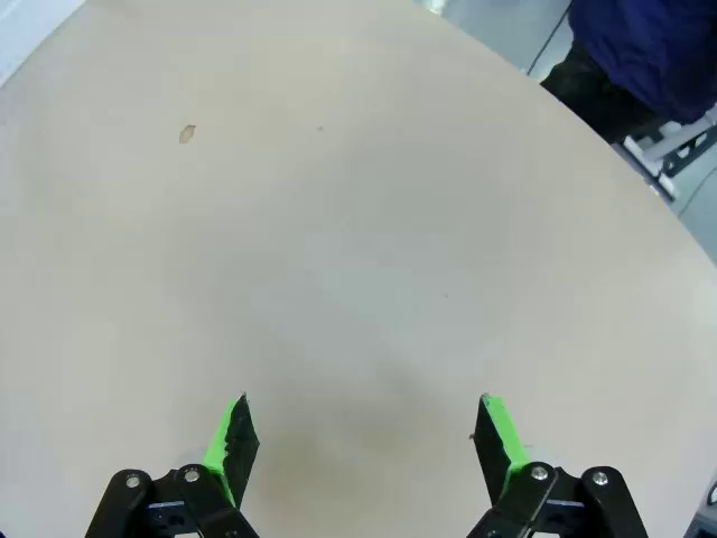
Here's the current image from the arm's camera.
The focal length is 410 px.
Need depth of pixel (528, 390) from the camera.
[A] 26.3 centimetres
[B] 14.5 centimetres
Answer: A
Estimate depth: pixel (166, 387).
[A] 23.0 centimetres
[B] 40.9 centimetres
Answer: A
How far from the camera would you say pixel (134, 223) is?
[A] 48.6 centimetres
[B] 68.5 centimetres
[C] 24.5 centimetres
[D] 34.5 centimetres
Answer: C
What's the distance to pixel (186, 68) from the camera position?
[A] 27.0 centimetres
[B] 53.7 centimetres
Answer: A
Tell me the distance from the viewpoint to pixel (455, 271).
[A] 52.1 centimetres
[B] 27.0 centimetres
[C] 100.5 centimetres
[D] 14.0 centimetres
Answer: B
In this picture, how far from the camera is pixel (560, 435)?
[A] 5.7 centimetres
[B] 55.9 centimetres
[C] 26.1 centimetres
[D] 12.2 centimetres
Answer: C
